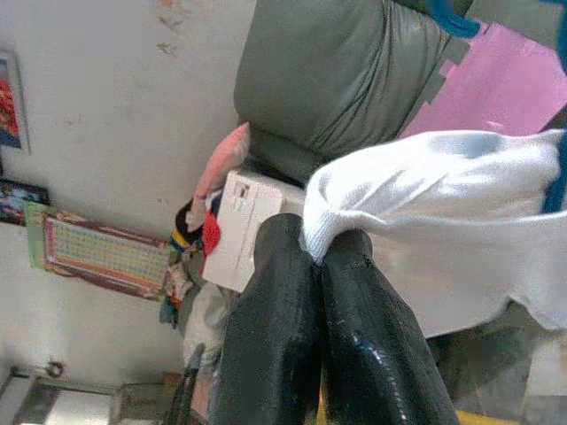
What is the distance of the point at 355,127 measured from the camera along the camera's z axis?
1.029m

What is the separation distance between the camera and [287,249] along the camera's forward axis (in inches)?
2.90

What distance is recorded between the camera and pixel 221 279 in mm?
1014

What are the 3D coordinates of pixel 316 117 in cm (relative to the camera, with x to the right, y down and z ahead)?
(8.7, -27.0, 101.4)

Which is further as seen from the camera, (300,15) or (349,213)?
(300,15)

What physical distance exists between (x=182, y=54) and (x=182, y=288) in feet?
2.658

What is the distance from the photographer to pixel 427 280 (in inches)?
4.94

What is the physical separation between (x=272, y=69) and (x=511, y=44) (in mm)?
553

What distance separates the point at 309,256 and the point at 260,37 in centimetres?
100.6

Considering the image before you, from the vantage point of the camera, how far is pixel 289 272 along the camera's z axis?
6.9 cm

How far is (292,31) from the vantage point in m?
0.913

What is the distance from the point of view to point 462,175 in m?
0.108

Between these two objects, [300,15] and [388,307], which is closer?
[388,307]

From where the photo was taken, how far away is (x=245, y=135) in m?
1.026

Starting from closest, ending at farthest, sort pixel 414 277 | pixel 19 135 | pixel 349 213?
pixel 349 213 < pixel 414 277 < pixel 19 135

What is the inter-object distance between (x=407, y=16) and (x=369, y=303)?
3.472ft

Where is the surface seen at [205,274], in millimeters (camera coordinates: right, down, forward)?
(-223, 170, 1000)

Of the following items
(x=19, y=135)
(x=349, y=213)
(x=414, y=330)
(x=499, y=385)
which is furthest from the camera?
(x=19, y=135)

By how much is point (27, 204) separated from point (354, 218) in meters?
1.499

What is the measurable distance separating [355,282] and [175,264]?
1.403 m

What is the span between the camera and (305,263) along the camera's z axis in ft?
0.237

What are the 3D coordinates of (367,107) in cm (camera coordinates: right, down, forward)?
(22.7, -29.5, 100.2)

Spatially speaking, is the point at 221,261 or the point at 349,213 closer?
the point at 349,213
